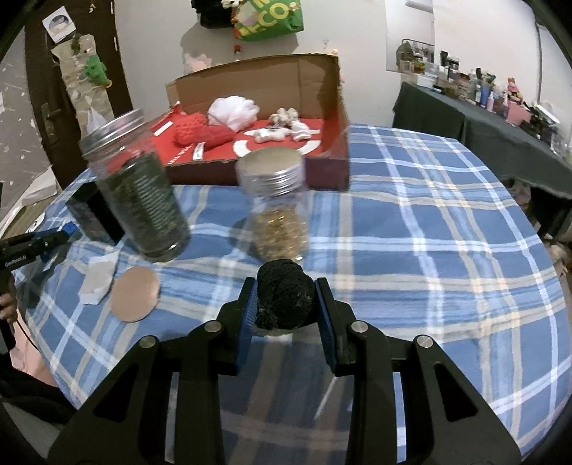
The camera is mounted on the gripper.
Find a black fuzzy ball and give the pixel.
(284, 295)
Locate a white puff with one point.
(234, 111)
